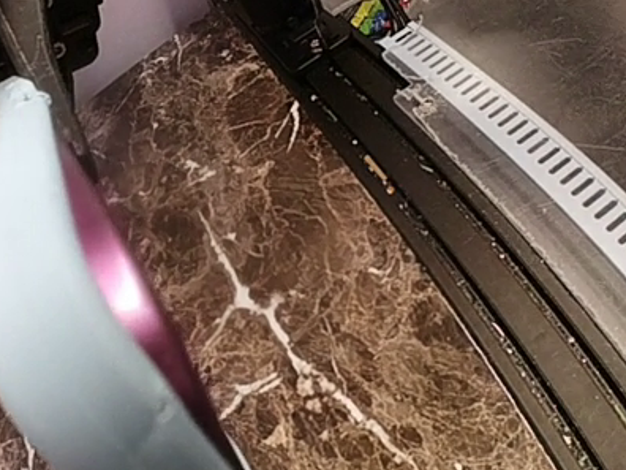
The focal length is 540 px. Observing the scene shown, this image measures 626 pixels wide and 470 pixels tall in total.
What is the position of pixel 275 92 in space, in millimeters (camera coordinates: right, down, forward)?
(-32, -129, 480)

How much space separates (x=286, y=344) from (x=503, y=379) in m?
0.135

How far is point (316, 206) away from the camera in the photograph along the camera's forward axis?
38.7 centimetres

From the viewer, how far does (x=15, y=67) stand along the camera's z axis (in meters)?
0.122

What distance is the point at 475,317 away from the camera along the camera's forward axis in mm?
297

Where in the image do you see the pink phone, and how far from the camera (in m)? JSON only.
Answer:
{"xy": [154, 331], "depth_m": 0.040}

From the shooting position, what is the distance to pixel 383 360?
305 millimetres

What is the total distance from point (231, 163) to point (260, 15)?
163 mm

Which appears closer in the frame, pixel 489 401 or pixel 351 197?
pixel 489 401

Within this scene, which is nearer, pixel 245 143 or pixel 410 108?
pixel 410 108

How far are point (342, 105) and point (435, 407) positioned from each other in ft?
0.837

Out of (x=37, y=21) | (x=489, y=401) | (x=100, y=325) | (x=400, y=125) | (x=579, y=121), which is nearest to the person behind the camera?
(x=100, y=325)

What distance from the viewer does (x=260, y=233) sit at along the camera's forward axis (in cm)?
39.5

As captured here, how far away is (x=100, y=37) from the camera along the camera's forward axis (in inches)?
26.08

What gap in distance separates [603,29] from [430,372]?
290 millimetres

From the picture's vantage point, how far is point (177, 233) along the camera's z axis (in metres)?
0.432

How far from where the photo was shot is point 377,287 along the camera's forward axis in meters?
0.332

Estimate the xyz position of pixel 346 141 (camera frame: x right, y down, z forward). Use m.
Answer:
(0.027, -0.071, 0.412)
